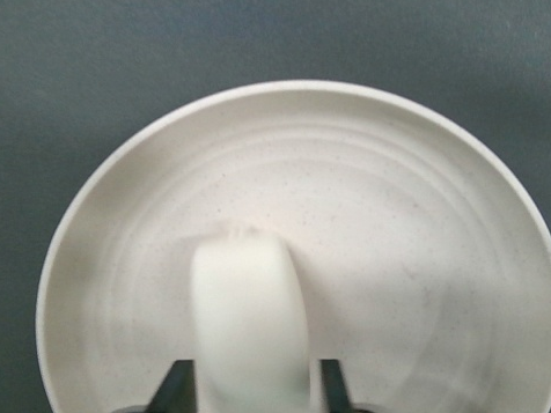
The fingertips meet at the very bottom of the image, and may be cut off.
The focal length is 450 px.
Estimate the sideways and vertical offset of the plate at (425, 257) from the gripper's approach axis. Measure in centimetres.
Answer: right: 6.6 cm, up: 5.1 cm
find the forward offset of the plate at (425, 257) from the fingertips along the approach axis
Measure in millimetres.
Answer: 20 mm
